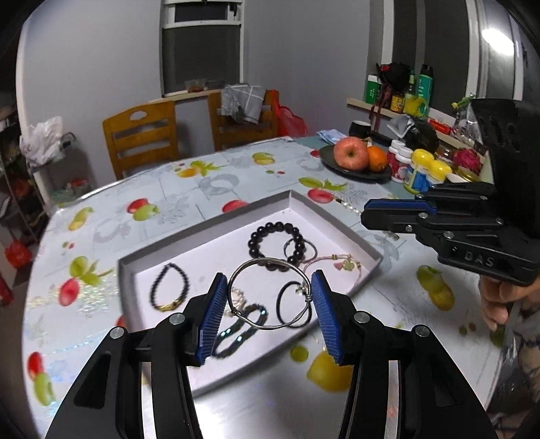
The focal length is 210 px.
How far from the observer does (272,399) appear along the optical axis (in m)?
0.146

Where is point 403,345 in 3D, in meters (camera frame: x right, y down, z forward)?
(0.053, 0.049, 0.061)

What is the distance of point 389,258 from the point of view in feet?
0.949

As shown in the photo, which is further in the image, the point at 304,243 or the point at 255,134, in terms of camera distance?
the point at 255,134

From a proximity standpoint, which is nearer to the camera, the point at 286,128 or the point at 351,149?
the point at 351,149

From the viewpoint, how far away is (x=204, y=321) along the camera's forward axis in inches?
3.02

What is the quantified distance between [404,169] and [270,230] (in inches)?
15.91

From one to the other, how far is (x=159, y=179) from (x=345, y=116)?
3.346 ft

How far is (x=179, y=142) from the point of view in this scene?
117.8 cm

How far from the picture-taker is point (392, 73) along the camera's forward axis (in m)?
0.707

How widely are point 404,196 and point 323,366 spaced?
430 millimetres

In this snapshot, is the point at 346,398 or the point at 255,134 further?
the point at 255,134

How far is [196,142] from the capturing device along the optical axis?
1.233 metres

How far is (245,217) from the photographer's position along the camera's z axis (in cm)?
32.9

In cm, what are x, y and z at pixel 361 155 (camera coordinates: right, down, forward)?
(21.0, -14.7, 44.4)

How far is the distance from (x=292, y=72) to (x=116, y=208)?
1441 mm

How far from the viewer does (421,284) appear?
0.803 ft

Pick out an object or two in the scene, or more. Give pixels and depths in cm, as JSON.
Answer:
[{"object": "dark plate", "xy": [354, 173], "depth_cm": 46.2}, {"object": "orange", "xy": [377, 159], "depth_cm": 47.5}, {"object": "red apple", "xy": [351, 156], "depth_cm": 45.6}]
